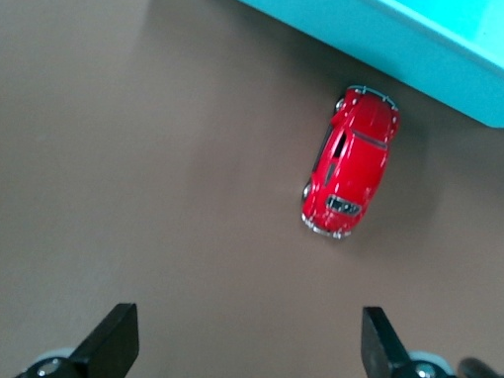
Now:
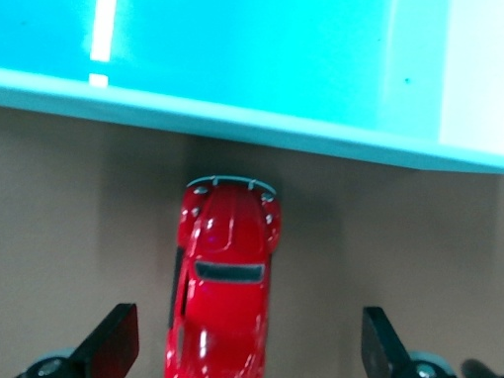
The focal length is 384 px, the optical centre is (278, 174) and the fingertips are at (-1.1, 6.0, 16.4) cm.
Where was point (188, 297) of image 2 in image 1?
[340, 145]
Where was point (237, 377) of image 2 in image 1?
[359, 202]
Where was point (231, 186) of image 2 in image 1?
[375, 96]
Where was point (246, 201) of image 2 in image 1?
[384, 106]
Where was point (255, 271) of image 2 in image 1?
[382, 145]
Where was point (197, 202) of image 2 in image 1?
[356, 96]
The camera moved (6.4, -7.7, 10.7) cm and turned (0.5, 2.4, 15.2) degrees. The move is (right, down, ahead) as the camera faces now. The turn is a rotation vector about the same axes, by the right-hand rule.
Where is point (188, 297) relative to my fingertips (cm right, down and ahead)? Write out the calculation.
Same point in image 1: (340, 145)
Lens distortion: small
Without the rotation = (340, 145) rotated by (-0.5, -2.4, -15.2) degrees = (314, 135)
Disparity in y = 135 - 297 = -162 px
Pixels from centre = 135 - 174 = -39 px
Depth = (focal length · move down - pixels from centre · move ahead) / disparity = (384 · (-7.7) - (-39) · 10.7) / (-162) = (-2956.8 - (-417.3)) / (-162) = -2539.5 / (-162) = 15.7 cm
Right of the camera = (x - centre x) · depth / focal length = (188 - 278) · 15.7 / 384 = -3.7 cm
Down from the camera = (y - centre y) · depth / focal length = (297 - 174) · 15.7 / 384 = 5.0 cm
From the fingertips = (right, down, depth) - fingertips = (-3.7, 5.0, 15.7) - (-1.1, 6.0, 16.4) = (-2.6, -1.0, -0.7) cm
Between the fingers? maybe
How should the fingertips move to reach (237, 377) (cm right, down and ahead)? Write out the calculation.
Same point in image 1: (359, 202)
Lens distortion: small
Without the rotation = (359, 202) rotated by (-0.5, -2.4, -15.2) degrees = (347, 185)
Disparity in y = 185 - 377 = -192 px
Pixels from centre = 185 - 174 = 11 px
Depth = (focal length · move down - pixels from centre · move ahead) / disparity = (384 · (-7.7) - 11 · 10.7) / (-192) = (-2956.8 - 117.7) / (-192) = -3074.5 / (-192) = 16.0 cm
Right of the camera = (x - centre x) · depth / focal length = (237 - 278) · 16.0 / 384 = -1.7 cm
Down from the camera = (y - centre y) · depth / focal length = (377 - 174) · 16.0 / 384 = 8.5 cm
From the fingertips = (right, down, depth) - fingertips = (-1.7, 8.5, 16.0) - (-1.1, 6.0, 16.4) = (-0.6, 2.5, -0.4) cm
Between the fingers? no
